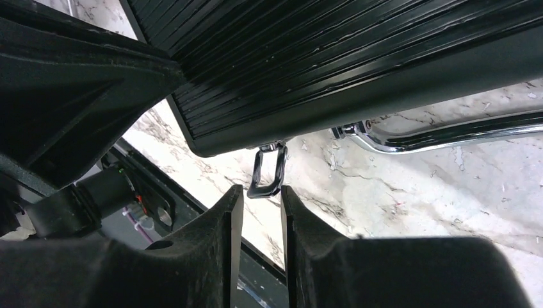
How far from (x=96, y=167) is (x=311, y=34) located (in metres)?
0.461

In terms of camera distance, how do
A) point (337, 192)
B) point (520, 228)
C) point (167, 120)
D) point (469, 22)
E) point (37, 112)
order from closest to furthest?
point (469, 22) < point (37, 112) < point (520, 228) < point (337, 192) < point (167, 120)

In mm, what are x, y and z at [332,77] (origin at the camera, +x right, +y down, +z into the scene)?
(22, -29, 103)

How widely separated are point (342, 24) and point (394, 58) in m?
0.021

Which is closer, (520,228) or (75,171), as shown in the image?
(75,171)

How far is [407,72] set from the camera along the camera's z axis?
8.7 centimetres

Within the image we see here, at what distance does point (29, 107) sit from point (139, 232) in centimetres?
45.6

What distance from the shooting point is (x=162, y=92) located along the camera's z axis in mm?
142

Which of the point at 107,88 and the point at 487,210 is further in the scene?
the point at 487,210

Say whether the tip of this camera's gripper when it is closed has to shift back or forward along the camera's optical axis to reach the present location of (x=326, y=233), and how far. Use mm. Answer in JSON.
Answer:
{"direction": "back", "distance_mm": 67}

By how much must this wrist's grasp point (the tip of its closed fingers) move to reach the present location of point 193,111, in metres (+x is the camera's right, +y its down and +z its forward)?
(-0.041, -0.044, 0.010)

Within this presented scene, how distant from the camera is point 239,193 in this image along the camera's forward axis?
13.1cm

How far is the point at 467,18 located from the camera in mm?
74

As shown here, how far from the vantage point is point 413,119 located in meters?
0.153

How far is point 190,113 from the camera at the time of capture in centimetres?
16.1

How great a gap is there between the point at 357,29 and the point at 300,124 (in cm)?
4.4

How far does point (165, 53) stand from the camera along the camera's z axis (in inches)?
5.68

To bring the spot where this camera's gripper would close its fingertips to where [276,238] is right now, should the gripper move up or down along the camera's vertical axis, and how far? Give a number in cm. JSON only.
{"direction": "down", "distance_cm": 6.2}

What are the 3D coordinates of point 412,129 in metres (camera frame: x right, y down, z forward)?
(0.078, -0.014, 0.155)

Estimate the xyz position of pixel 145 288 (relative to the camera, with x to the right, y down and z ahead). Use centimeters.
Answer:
(-2.0, 2.1, 4.3)

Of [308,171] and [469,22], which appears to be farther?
[308,171]

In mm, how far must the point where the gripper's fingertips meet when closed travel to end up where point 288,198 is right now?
33

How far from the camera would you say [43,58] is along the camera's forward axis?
0.284 feet

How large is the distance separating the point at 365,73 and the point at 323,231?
55 millimetres

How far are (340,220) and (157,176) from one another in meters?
0.261

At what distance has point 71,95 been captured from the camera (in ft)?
0.344

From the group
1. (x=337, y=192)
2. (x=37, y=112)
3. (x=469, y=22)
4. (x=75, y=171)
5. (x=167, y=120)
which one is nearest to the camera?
(x=469, y=22)
